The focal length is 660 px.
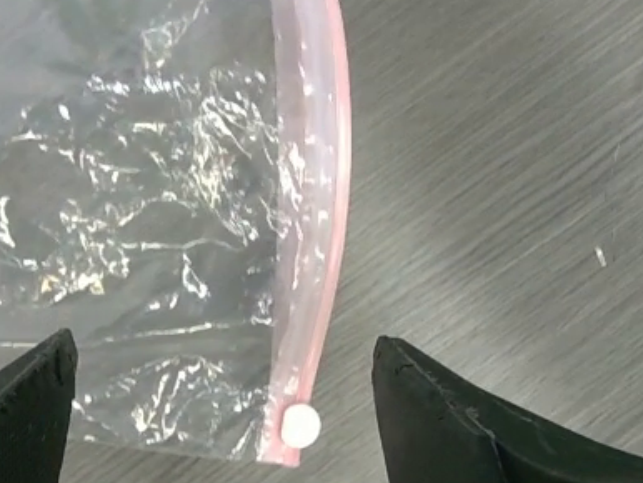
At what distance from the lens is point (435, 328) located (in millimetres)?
281

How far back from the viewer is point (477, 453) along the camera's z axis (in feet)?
0.30

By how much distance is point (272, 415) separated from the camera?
23.7 cm

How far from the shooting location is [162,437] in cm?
26.4

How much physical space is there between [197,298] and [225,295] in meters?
0.01

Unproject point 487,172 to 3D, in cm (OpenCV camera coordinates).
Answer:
(7.0, -2.9, 28.9)

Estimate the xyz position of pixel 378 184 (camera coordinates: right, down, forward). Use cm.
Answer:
(2.4, -2.4, 28.4)

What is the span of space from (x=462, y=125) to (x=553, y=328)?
94 millimetres

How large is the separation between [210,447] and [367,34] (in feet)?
0.62

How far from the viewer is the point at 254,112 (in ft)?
0.92

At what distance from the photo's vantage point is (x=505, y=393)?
0.923 ft

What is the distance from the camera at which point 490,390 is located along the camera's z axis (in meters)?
0.28

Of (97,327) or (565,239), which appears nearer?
(97,327)

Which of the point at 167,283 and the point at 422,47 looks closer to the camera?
the point at 167,283

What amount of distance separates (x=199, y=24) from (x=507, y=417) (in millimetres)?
233

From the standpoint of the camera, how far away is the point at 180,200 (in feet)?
0.90

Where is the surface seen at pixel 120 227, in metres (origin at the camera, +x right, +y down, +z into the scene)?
(-0.085, -0.006, 0.270)

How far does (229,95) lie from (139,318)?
102 mm

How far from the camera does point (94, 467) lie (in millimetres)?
259

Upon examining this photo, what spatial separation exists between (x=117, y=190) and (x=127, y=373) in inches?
3.05
